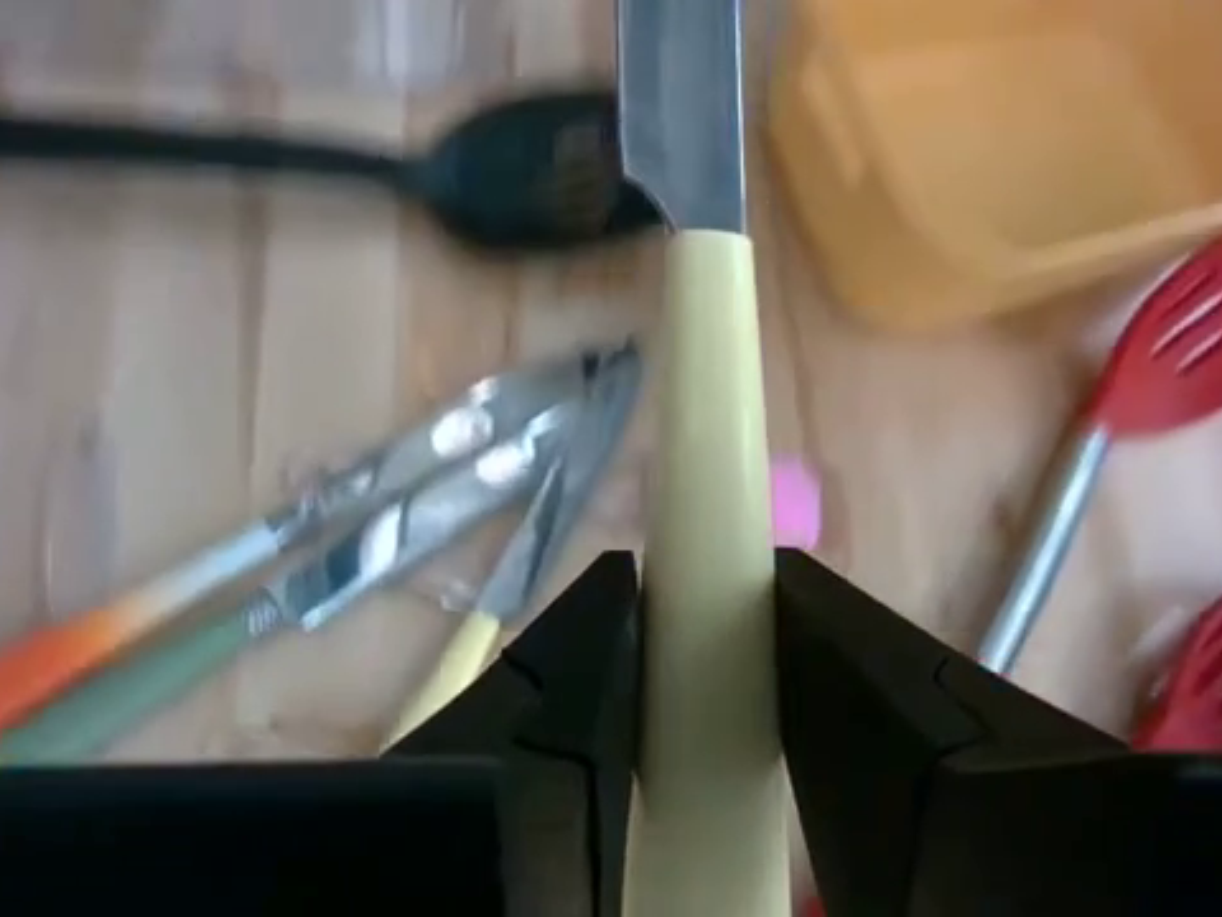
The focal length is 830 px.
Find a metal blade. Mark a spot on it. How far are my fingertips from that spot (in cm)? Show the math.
Where the fingertips would meet: pixel (723, 599), depth ≈ 10.9 cm
Metal blade: pixel (698, 166), depth ≈ 10.9 cm
Forward = object depth − fingertip depth = 10.9 − 10.9 = 0.0 cm
Right of the fingertips ≈ -0.3 cm
Down from the fingertips ≈ -5.7 cm
Total distance = √(forward² + right² + down²) = √(0.0² + (-0.3)² + (-5.7)²) = 5.7 cm
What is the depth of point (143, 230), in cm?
27.8
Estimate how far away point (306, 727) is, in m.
0.244
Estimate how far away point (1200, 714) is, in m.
0.275
